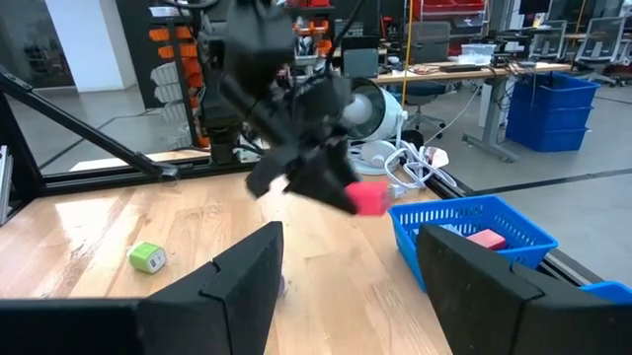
How big is the sideways gap from the hand to the green block, and which way in centimetres? No need to be exact.
Answer:
left by 22cm
Report the distance the green block lies ahead of the fingertips along the gripper's heading. [centimetres] No need to be exact.
Answer:
~24cm
